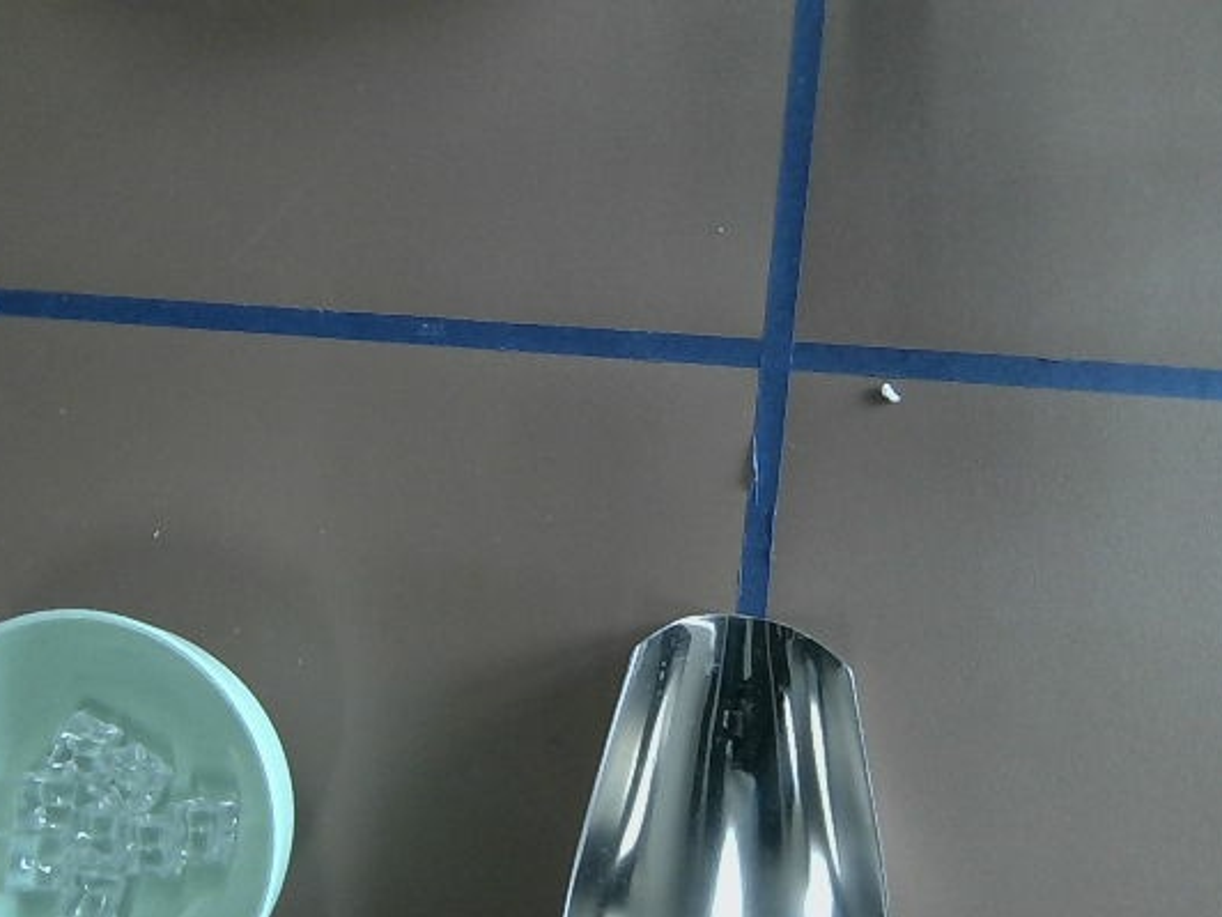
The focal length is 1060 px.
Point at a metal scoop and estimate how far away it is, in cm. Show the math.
Pixel: (726, 913)
Edge pixels: (575, 859), (880, 859)
Apparent size = 880 - 575 = 305 px
Real size ~ 9.4 cm
Depth = focal length * real size / apparent size = 1060 * 9.4 / 305 = 32.7 cm
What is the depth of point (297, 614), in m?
0.377
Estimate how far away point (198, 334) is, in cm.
38.4
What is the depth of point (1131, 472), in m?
0.346
